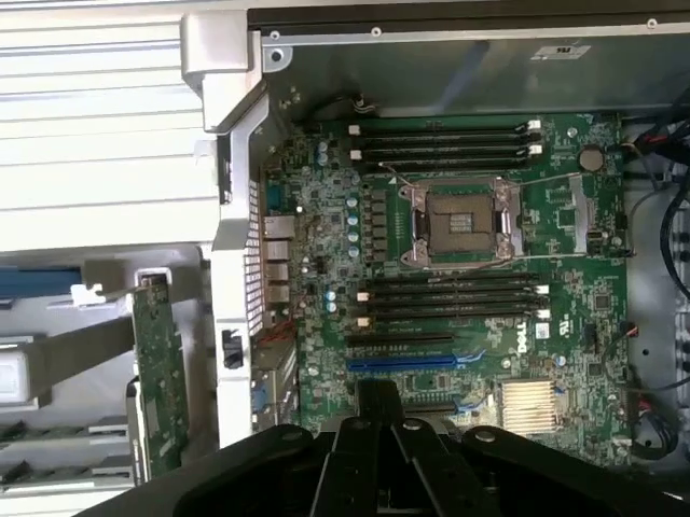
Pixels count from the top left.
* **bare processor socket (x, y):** (458, 224)
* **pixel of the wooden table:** Not in this picture
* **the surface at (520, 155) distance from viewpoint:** 355 mm
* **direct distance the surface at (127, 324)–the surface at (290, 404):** 166 mm
